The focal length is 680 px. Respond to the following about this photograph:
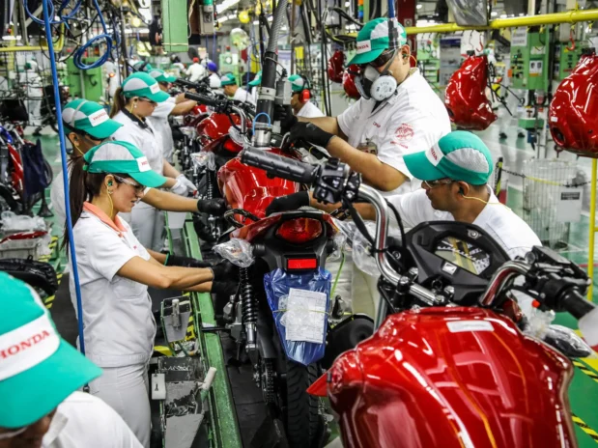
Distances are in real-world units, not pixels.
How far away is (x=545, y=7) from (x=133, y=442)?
4978 millimetres

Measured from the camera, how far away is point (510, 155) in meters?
15.9

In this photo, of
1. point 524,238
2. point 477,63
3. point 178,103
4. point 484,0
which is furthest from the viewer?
point 178,103

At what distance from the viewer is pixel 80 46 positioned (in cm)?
476

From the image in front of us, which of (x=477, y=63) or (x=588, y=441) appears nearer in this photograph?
(x=588, y=441)

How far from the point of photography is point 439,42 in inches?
721

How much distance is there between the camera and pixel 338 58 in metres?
11.7

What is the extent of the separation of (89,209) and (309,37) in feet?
9.46

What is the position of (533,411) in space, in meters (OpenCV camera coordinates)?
(0.56, 0.45, 1.62)

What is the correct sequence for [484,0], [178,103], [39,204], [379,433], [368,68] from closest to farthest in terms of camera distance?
[379,433] < [368,68] < [484,0] < [178,103] < [39,204]

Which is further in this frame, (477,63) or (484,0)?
(477,63)

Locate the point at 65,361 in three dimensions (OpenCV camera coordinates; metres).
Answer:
(-0.49, 0.29, 1.40)

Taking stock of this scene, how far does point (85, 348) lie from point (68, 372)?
1834 millimetres

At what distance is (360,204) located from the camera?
140 inches

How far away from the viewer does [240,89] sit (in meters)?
11.4

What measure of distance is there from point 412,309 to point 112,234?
159 centimetres

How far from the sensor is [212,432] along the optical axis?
352 cm

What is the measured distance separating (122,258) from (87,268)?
20cm

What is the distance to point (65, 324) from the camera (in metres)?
5.88

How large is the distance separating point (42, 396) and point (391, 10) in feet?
10.2

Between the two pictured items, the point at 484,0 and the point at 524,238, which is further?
the point at 484,0

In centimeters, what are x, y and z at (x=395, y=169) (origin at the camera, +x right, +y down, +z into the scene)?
(53, -30, 370)

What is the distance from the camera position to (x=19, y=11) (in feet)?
15.3
